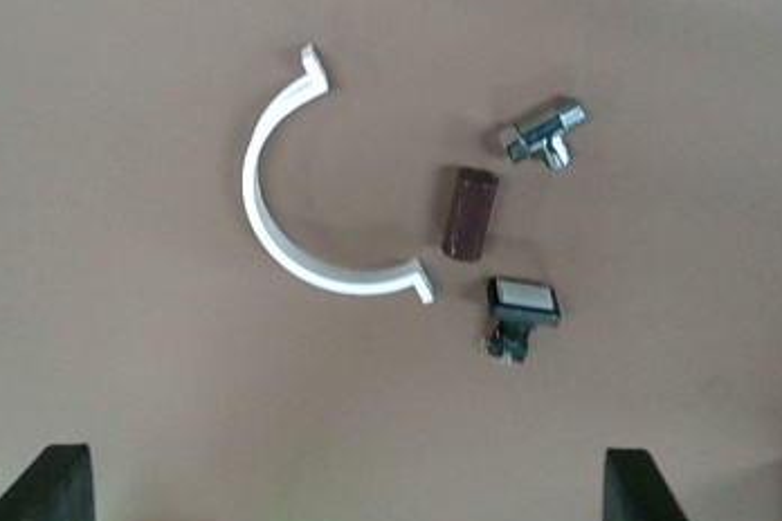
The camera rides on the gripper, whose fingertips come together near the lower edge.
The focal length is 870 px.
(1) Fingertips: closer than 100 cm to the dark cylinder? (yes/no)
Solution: yes
